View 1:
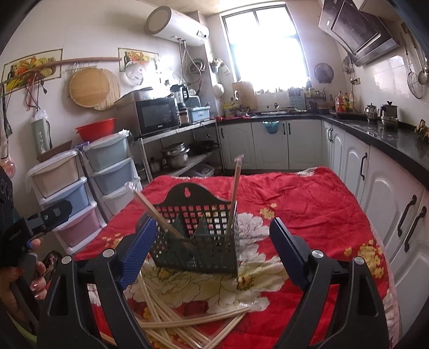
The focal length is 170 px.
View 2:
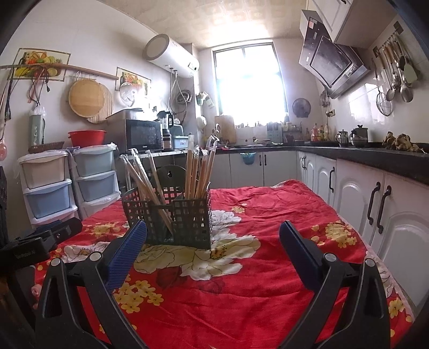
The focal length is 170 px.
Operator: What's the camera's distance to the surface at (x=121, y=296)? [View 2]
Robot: 0.163 m
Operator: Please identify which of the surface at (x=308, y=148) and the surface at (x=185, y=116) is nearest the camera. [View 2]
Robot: the surface at (x=308, y=148)
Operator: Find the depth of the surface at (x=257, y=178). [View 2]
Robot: 1.951 m
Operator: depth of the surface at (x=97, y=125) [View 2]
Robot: 1.122 m
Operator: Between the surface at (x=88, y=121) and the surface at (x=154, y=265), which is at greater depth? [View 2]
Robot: the surface at (x=88, y=121)
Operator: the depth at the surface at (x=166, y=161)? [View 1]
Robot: 1.488 m
